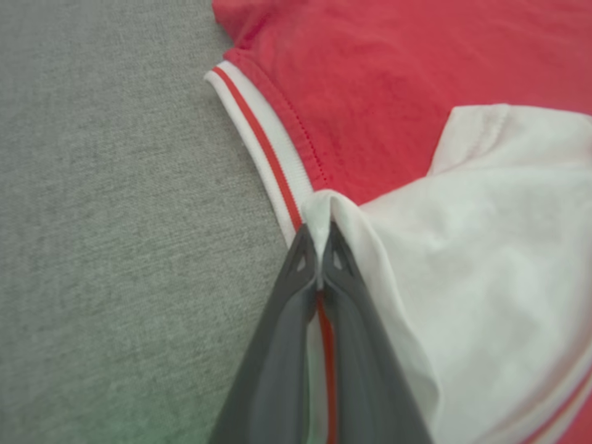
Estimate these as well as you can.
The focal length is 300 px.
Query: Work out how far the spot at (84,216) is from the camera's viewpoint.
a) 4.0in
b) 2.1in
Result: a) 4.0in
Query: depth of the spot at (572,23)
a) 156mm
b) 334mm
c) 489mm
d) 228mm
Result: a) 156mm
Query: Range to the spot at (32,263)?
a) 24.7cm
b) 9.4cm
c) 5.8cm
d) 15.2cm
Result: b) 9.4cm
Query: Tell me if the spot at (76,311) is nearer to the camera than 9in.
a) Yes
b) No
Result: a) Yes
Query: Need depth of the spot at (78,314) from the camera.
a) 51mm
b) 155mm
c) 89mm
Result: c) 89mm
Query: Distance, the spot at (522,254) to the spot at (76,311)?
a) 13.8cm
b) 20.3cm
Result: a) 13.8cm
